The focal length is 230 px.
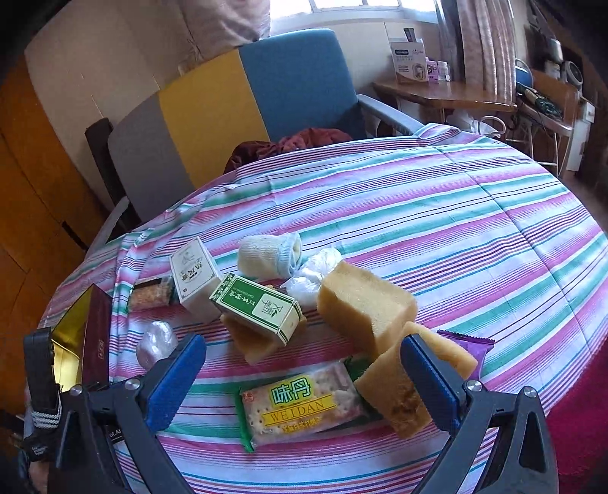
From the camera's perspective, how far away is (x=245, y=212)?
379 mm

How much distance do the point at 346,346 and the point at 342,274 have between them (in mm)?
68

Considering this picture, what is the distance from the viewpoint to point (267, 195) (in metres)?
0.394

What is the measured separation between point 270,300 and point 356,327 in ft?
0.230

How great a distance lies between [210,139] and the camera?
784 millimetres

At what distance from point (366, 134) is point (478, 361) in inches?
36.23

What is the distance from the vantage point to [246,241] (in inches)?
10.50

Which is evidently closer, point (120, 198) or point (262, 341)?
point (262, 341)

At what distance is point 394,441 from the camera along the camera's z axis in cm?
13.4

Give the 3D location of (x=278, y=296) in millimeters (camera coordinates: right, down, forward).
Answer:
(-19, 25, 179)

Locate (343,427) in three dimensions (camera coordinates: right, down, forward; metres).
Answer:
(0.033, 0.131, 0.153)

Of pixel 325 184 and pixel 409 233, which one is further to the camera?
pixel 325 184

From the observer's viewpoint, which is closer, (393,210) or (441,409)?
(441,409)

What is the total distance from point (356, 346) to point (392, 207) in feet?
0.652

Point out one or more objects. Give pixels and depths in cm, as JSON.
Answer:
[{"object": "rolled cloth", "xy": [266, 255], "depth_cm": 24.8}, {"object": "tan sponge block", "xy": [398, 391], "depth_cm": 12.4}, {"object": "green-edged cracker packet", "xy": [304, 403], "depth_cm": 15.9}, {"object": "blue chair", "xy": [296, 84], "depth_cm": 68.1}]

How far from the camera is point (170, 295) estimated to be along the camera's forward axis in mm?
281

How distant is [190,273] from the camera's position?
246mm

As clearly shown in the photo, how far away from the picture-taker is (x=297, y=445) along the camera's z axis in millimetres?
151
